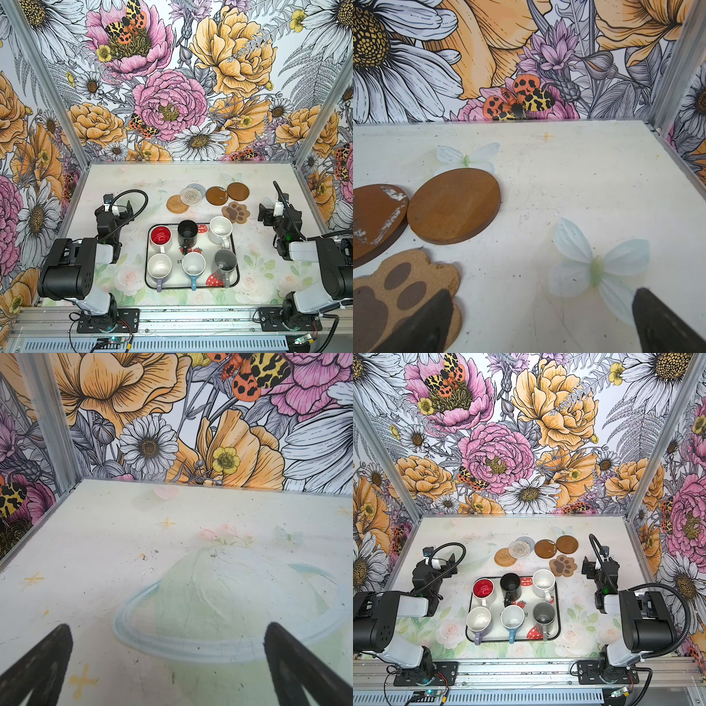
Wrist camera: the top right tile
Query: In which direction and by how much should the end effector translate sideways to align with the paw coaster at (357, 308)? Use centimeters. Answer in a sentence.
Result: The horizontal offset in the image from the tool tip to the paw coaster at (357, 308) is 16cm to the left.
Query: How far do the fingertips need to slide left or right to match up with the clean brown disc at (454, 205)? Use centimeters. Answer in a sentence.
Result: The side offset from the fingertips to the clean brown disc at (454, 205) works out to 11cm to the left.
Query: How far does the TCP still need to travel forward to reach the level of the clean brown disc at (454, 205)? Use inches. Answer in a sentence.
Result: For the fingertips to be even with the clean brown disc at (454, 205), the arm must advance 6in.
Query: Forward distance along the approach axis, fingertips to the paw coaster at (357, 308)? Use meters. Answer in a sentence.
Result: The approach-axis offset between the TCP and the paw coaster at (357, 308) is 0.05m.
